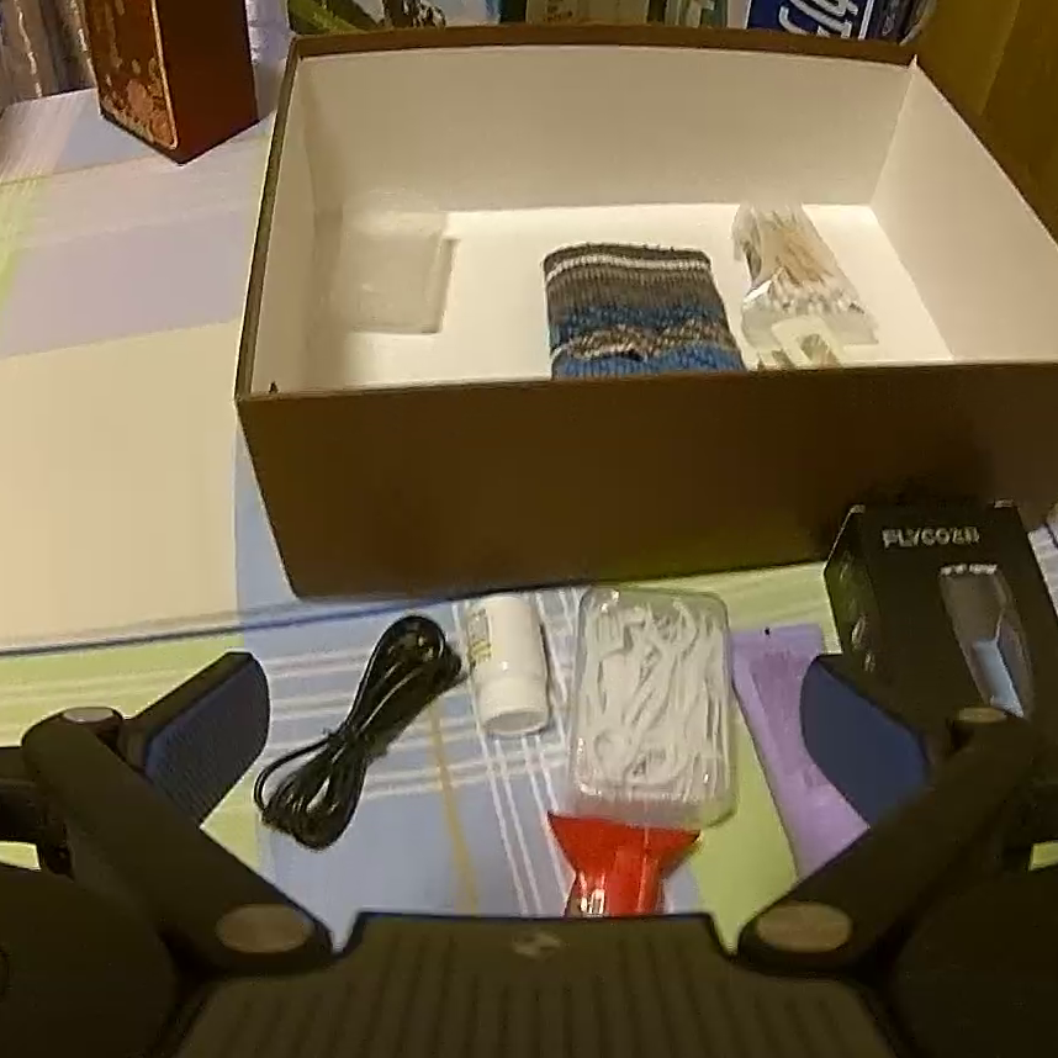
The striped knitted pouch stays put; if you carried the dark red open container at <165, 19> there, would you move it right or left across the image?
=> Right.
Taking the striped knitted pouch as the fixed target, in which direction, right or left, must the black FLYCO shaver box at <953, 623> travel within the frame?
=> Left.
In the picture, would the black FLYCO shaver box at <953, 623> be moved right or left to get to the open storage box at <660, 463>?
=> Left.
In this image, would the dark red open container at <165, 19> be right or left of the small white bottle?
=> Left.
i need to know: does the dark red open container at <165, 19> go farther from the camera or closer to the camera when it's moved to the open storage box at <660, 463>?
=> Closer.
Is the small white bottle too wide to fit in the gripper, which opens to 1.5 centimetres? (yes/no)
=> Yes.
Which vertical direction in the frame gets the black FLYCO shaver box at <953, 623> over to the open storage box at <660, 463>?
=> Up.
